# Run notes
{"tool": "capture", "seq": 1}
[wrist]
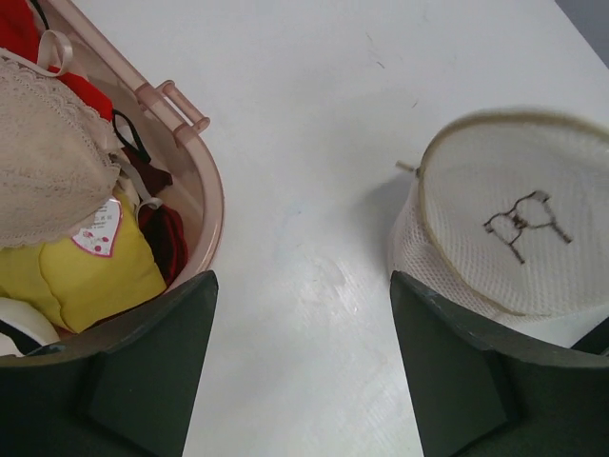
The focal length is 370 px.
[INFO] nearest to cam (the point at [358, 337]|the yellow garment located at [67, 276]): the yellow garment located at [67, 276]
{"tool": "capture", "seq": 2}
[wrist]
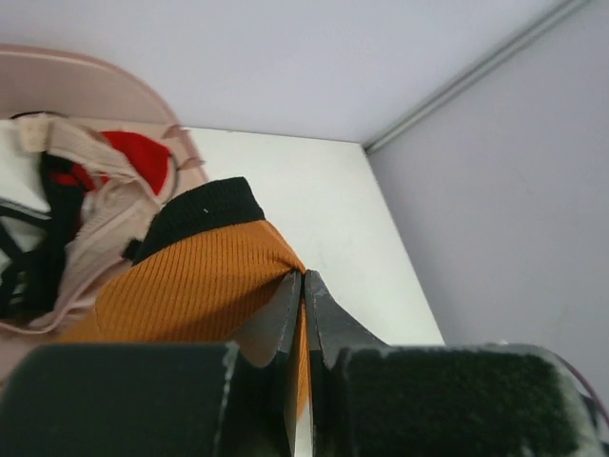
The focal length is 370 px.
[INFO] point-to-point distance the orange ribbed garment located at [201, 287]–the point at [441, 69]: 77.5cm
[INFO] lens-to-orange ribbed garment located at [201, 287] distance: 12.4cm
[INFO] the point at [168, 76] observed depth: 50.3cm
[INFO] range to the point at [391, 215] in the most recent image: 97.7cm
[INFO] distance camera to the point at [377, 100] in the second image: 78.3cm
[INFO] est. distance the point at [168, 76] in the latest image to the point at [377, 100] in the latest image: 44.2cm
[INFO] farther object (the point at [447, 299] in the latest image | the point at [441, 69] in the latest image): the point at [447, 299] in the latest image
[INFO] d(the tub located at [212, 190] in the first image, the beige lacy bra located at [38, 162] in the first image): 12.1cm
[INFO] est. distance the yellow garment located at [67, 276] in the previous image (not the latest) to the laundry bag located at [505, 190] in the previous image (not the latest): 33.5cm
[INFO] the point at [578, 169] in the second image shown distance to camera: 69.9cm
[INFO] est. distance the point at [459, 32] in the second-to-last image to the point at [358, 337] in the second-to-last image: 42.5cm
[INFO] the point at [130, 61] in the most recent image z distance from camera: 45.6cm
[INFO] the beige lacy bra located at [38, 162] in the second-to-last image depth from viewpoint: 25.6cm
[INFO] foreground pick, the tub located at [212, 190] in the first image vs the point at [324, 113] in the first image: the tub located at [212, 190] in the first image
